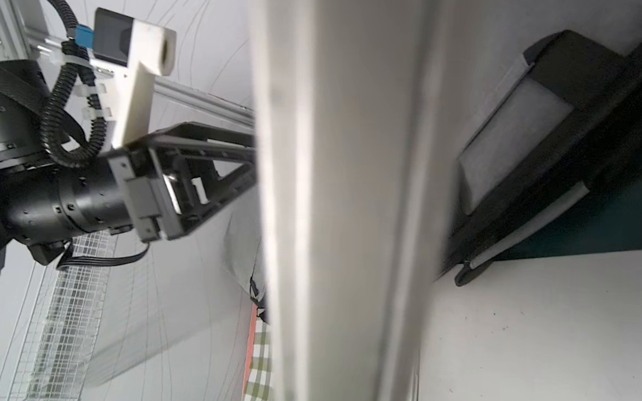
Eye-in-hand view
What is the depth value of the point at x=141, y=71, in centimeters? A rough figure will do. 25
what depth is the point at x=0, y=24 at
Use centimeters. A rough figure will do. 63
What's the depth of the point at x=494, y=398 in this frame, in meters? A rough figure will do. 0.29
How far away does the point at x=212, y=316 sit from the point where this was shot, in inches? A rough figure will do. 32
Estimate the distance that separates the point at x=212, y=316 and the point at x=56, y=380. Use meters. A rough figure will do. 0.30
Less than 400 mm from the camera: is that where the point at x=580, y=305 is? Yes
